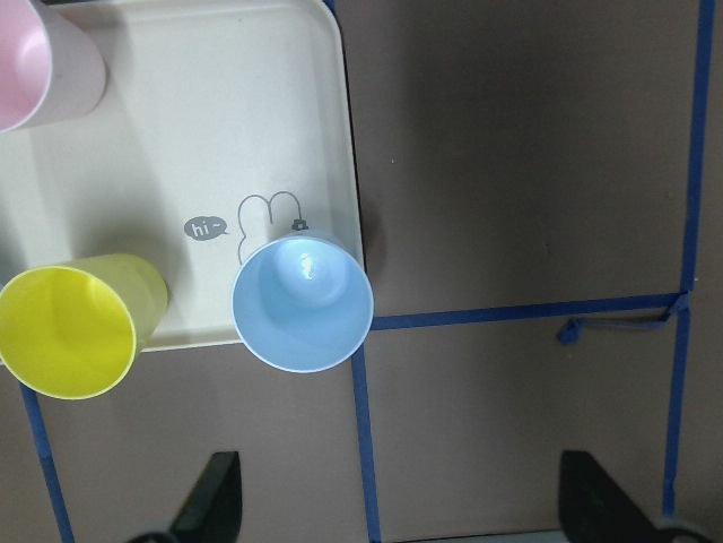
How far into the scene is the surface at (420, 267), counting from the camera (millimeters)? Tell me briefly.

Somewhere near 365 millimetres.

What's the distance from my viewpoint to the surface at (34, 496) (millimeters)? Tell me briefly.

It's roughly 399 millimetres from the lens.

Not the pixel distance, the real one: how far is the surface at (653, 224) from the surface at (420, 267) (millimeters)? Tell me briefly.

Somewhere around 164 millimetres.

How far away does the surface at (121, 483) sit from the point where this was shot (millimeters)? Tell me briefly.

Depth: 398 millimetres.

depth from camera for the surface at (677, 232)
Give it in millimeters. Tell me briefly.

The camera is 365 millimetres from the surface at (677, 232).

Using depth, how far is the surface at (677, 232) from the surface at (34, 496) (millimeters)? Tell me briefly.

Close to 512 millimetres.

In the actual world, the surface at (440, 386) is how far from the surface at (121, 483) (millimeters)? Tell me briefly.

They're about 253 millimetres apart.

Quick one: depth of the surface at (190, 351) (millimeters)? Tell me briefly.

Estimated at 373 millimetres.

